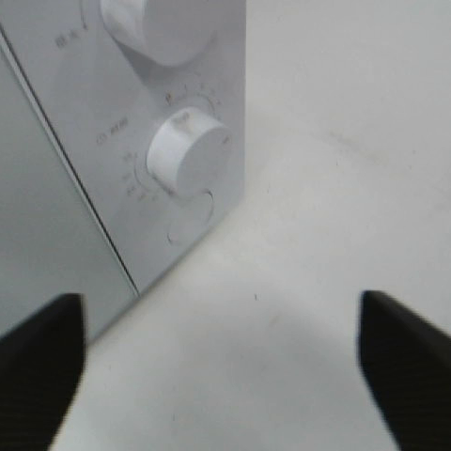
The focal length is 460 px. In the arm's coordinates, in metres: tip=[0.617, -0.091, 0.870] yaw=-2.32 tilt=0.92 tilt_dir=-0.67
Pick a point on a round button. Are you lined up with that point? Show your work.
Round button: at (188, 219)
Spot straight below the gripper: (241, 413)
Gap right in the image ≈ -0.028 m
Gap up in the image ≈ 0.097 m
Image right, in the arm's axes = (cos(yaw), sin(yaw)) = (cos(-2.32), sin(-2.32)) = (-0.681, -0.732)
Image up, in the arm's axes = (-sin(yaw), cos(yaw)) = (0.732, -0.681)
Move = gap right × image right + gap up × image up = -0.028 × (-0.681, -0.732) + 0.097 × (0.732, -0.681) = (0.090, -0.046) m
New position = tip + move = (0.617, -0.091) + (0.090, -0.046) = (0.707, -0.137) m
Length of the move = √(0.090² + (-0.046)²) = 0.101 m
Lined up (within 0.02 m)? 0.101 ≥ 0.02, so no
